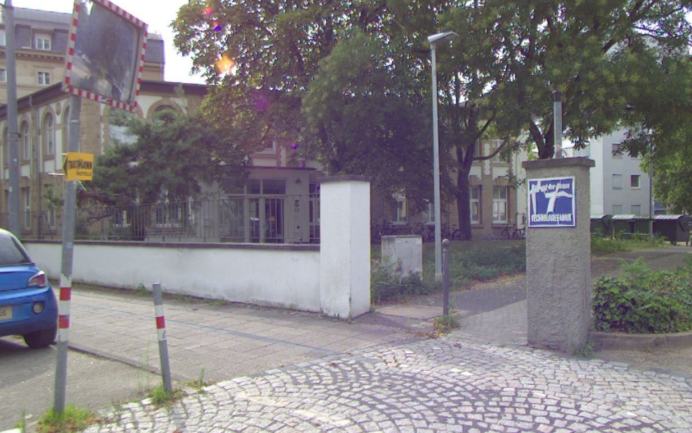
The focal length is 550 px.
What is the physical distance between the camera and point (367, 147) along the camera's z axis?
1662 cm

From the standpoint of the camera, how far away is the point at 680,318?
6.28 metres

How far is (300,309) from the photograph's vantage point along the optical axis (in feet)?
27.3

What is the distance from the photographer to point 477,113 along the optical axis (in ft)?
40.5

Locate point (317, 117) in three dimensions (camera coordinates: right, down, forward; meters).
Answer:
(-0.79, -2.62, 15.31)

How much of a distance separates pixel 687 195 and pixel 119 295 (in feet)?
139

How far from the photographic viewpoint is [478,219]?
112 feet

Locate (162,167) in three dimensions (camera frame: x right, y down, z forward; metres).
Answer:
(-6.75, -1.72, 20.33)

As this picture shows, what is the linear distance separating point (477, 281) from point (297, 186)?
17011 mm

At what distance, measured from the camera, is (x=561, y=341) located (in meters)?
5.79

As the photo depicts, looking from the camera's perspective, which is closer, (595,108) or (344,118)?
(595,108)

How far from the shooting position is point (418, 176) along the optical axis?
17.3 m

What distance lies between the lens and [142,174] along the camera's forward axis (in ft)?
67.3

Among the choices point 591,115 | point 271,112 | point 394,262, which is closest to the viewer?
point 394,262

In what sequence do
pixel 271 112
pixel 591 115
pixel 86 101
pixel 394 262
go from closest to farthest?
pixel 86 101 → pixel 394 262 → pixel 591 115 → pixel 271 112

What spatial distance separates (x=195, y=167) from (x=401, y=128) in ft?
25.0

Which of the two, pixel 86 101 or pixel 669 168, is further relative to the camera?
pixel 669 168

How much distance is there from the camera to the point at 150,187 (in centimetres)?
2001

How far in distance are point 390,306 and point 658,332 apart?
3.98m

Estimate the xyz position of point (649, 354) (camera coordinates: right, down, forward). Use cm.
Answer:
(312, 137, 566)

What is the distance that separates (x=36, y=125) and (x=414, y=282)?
26543 millimetres

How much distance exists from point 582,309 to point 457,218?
2113 centimetres

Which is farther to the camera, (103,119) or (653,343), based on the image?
(653,343)
